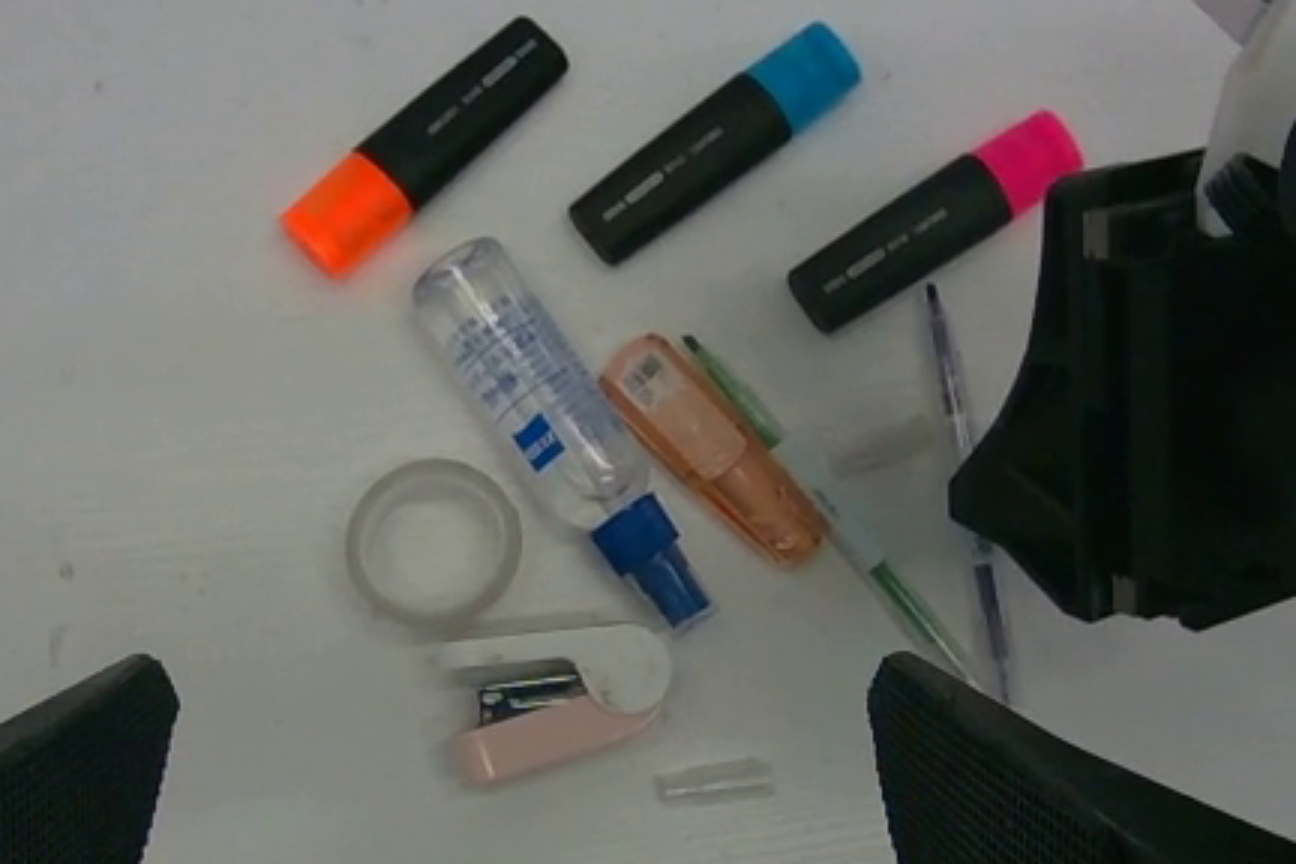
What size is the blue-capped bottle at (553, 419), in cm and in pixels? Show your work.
Real size ≈ 12.8 cm
Opposite edges: (444, 257), (691, 622)
Apparent size = √((691 - 444)² + (622 - 257)²) = 441 px
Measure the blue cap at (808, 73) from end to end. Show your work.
Real size ≈ 2.5 cm
Opposite edges: (786, 44), (833, 106)
Apparent size = √((833 - 786)² + (106 - 44)²) = 78 px
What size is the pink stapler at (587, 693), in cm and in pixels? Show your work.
Real size ≈ 5.5 cm
Opposite edges: (477, 711), (670, 680)
Apparent size = √((670 - 477)² + (711 - 680)²) = 195 px
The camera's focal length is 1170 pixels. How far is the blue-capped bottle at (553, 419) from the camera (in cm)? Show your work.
Depth = focal length × real size / apparent size = 1170 × 12.8 / 441 = 34.0 cm
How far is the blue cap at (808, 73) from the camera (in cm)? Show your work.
Depth = focal length × real size / apparent size = 1170 × 2.5 / 78 = 37.5 cm
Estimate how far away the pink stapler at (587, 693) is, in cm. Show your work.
Depth = focal length × real size / apparent size = 1170 × 5.5 / 195 = 33.0 cm
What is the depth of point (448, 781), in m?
0.346
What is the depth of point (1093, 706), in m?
0.369
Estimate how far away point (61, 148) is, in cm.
36.1
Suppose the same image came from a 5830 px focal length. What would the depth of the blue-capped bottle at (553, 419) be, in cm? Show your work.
Depth = focal length × real size / apparent size = 5830 × 12.8 / 441 = 169.2 cm
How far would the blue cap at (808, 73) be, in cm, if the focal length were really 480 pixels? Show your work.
Depth = focal length × real size / apparent size = 480 × 2.5 / 78 = 15.4 cm
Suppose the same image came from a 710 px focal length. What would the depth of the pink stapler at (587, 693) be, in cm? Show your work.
Depth = focal length × real size / apparent size = 710 × 5.5 / 195 = 20.0 cm
